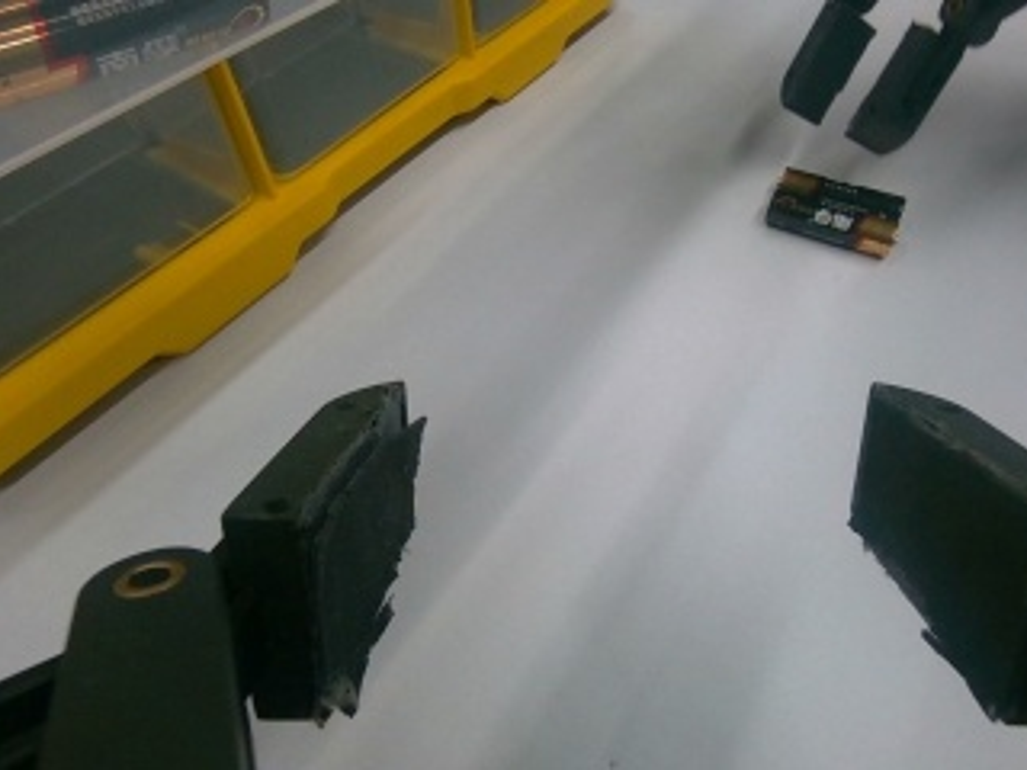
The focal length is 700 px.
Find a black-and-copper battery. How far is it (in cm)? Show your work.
Pixel: (845, 216)
Edges: (775, 194), (895, 229)
Span in pixels = √((895 − 775)² + (229 − 194)²) = 125 px
Actual span ≈ 4.7 cm
Distance from the camera = focal length × actual span ÷ span in pixels = 700 × 4.7 ÷ 125 = 26.3 cm
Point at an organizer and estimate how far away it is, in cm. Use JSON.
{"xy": [81, 267], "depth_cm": 20.6}
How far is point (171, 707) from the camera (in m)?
0.050
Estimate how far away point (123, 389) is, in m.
0.231
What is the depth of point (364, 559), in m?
0.081
